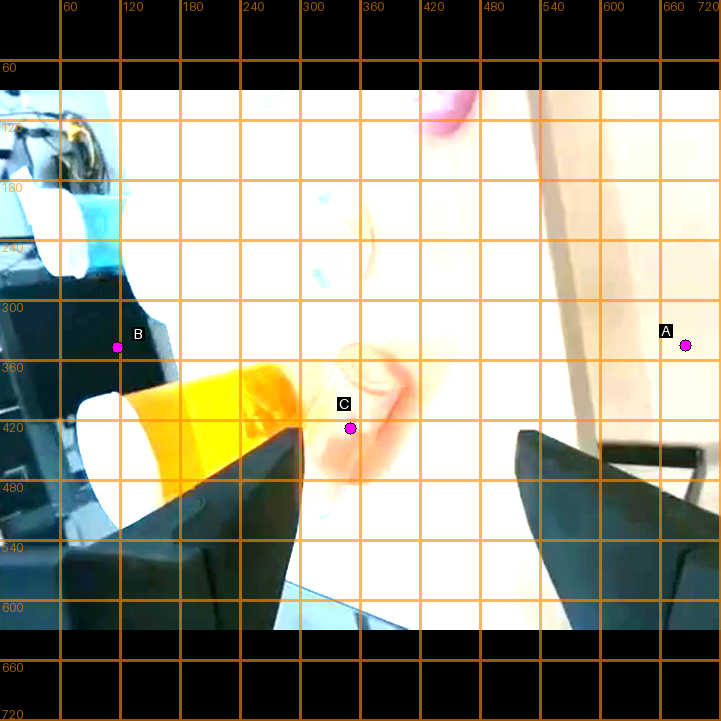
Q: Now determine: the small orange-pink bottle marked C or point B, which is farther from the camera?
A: point B
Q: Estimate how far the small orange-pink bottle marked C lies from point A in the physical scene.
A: approx. 6.8 in
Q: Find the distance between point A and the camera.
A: approx. 8.7 in
